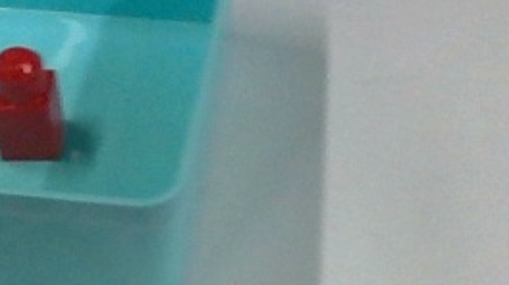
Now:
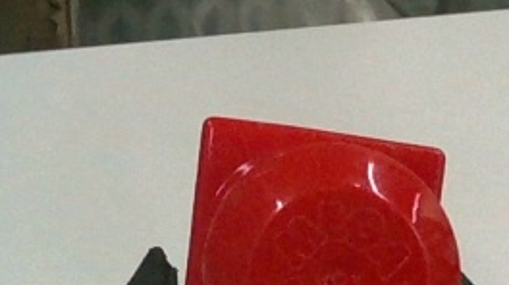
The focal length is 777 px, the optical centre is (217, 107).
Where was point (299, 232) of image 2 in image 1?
out of view
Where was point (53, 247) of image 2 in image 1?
[477, 178]
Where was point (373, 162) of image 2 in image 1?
out of view
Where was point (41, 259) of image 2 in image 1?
[464, 190]
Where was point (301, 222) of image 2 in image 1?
out of view
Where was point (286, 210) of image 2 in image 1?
out of view
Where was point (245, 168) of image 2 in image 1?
out of view
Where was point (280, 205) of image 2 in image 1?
out of view
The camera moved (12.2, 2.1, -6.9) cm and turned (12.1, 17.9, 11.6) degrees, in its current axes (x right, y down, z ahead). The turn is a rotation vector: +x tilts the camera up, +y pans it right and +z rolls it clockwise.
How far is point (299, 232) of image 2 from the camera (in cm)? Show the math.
In image 1: out of view, so can't triangulate
Depth by eye ≈ 7.8 cm
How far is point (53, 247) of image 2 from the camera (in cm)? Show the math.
In image 1: (477, 178)
Lens distortion: small
Corrected for the turn = (477, 178) rotated by (-12.1, -17.9, -11.6) degrees = (256, 311)
Shift in x = 256 − 53 = 203 px
Pixels from centre = 256 − 217 = 39 px
Depth = (focal length × move right − pixels from centre × move ahead) / shift = (777 × 12.2 − 39 × (-6.9)) / 203 = (9479.4 − (-269.1)) / 203 = 9748.5 / 203 = 48.0 cm
